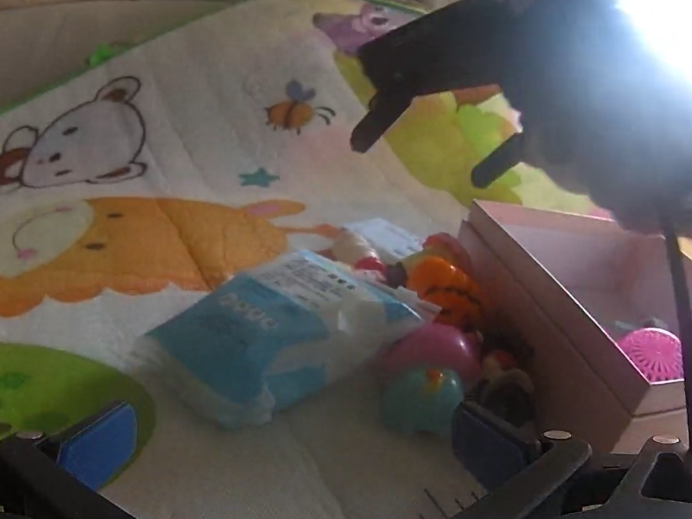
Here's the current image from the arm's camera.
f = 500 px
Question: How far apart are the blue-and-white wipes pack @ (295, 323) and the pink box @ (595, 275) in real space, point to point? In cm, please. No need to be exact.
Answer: roughly 30 centimetres

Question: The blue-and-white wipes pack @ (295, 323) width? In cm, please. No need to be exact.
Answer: roughly 7 centimetres

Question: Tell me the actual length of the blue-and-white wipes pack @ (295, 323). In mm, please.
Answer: roughly 105 millimetres

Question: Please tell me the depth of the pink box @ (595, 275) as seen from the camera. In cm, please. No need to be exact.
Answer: roughly 37 centimetres

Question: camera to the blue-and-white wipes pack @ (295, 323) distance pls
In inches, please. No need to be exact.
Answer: roughly 9 inches

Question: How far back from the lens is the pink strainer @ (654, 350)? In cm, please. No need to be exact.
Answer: roughly 24 centimetres

